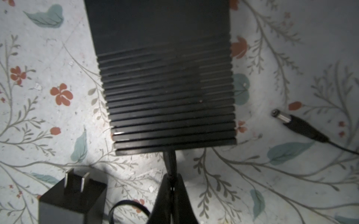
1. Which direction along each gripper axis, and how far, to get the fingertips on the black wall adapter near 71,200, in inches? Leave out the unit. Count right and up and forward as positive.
[-2.7, -0.2, -0.4]
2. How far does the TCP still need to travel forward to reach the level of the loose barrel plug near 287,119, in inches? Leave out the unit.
0.3
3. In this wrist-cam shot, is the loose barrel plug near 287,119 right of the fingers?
yes
